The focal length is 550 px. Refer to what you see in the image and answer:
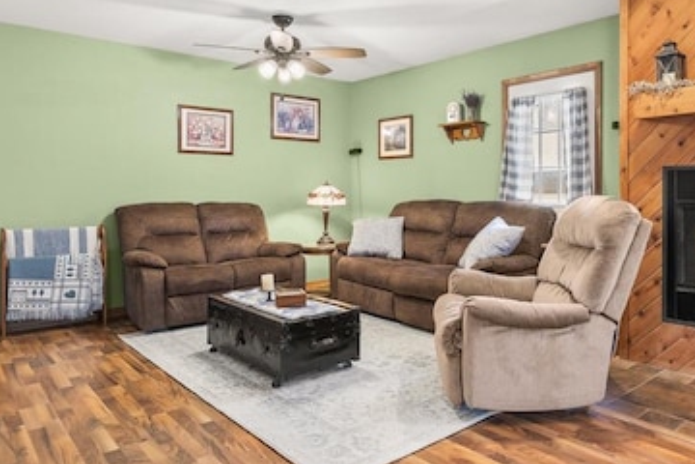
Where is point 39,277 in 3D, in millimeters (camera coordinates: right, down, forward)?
(-2369, 333, 4592)

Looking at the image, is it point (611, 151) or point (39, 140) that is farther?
point (39, 140)

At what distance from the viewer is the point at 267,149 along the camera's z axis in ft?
20.2

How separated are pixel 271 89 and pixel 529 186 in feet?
9.98

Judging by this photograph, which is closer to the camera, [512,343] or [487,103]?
[512,343]

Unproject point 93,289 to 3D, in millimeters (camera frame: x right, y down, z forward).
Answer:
(-2037, 444, 4764)

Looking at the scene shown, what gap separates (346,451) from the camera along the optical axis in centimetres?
248

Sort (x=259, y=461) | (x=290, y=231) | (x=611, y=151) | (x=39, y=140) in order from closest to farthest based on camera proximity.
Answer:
(x=259, y=461) → (x=611, y=151) → (x=39, y=140) → (x=290, y=231)

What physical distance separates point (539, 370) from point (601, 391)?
0.40 meters

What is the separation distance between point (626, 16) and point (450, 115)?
2.08m

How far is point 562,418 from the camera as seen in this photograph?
108 inches

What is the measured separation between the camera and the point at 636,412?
2.76m

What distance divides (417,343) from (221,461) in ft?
6.36

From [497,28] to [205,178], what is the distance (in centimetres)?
322

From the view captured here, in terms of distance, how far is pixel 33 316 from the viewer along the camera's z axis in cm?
458

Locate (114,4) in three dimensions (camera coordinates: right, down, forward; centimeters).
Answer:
(-168, -168, 413)

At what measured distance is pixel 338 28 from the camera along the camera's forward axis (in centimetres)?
459

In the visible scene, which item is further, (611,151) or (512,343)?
(611,151)

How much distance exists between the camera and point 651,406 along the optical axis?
111 inches

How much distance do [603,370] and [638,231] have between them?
73 centimetres

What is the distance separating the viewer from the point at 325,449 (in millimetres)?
2503

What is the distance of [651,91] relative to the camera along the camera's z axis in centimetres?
321

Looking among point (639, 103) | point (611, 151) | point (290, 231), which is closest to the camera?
point (639, 103)
